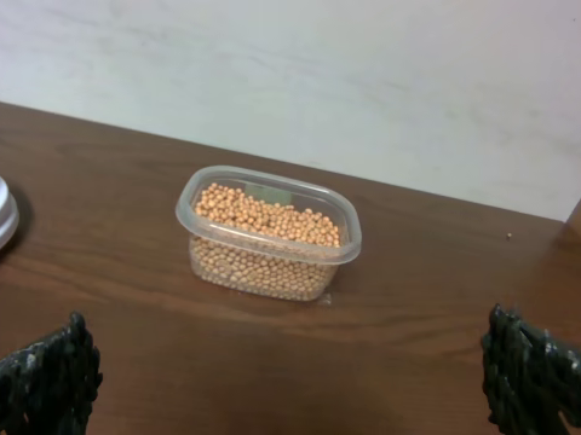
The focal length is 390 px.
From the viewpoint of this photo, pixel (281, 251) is 30.3 centimeters away.
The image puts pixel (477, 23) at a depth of 53.3 centimeters.
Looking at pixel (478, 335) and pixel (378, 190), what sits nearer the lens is pixel (478, 335).
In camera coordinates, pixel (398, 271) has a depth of 43.2 centimeters.
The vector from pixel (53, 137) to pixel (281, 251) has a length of 40.2 centimeters.
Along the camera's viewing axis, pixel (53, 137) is 51.8 centimeters out.
